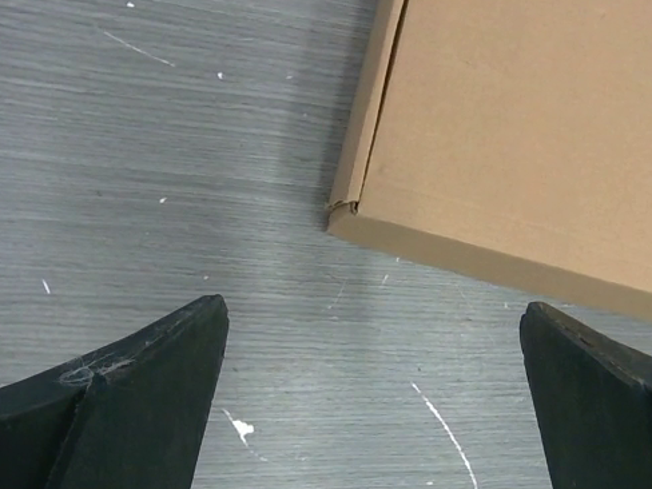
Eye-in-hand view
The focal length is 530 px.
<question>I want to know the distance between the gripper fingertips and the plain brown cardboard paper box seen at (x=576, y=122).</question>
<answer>16.9 cm</answer>
